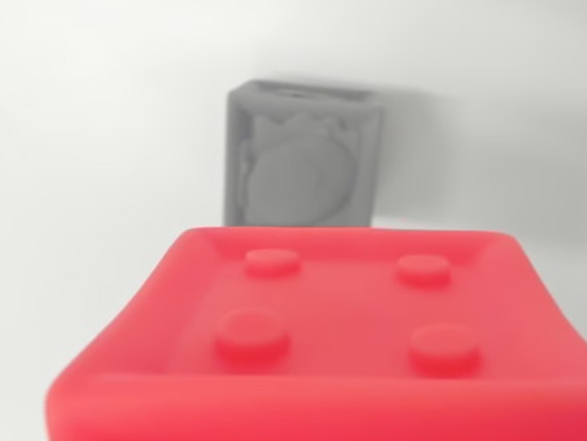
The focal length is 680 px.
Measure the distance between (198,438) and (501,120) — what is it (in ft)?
0.80

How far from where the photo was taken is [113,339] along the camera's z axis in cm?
7.5

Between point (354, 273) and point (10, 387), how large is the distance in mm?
288

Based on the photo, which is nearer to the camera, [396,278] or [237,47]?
[396,278]

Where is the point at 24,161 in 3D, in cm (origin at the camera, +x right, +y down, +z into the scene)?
(-11.3, -2.5, 30.4)

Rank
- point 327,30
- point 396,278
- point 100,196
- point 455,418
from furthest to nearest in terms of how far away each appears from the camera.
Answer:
point 100,196
point 327,30
point 396,278
point 455,418

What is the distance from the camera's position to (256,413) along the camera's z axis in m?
0.07

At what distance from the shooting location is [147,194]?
30.3 centimetres

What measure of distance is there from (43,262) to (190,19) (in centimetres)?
12.6

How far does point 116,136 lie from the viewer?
298mm

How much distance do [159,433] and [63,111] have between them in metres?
0.25

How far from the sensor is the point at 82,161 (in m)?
0.30

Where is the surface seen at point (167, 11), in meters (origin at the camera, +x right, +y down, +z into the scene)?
(-0.050, -0.083, 0.282)

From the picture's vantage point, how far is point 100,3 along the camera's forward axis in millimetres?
284

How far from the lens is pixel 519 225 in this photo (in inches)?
11.45

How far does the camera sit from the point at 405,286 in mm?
88

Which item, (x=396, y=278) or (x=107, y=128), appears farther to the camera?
(x=107, y=128)

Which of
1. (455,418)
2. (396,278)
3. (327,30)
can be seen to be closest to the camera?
(455,418)

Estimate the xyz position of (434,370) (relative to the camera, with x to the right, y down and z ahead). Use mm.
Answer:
(14, 15, 69)

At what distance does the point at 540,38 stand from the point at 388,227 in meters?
0.10

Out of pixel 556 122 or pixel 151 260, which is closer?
pixel 556 122

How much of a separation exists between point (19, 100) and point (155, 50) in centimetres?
6.1

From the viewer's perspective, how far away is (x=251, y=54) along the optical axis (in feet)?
0.93
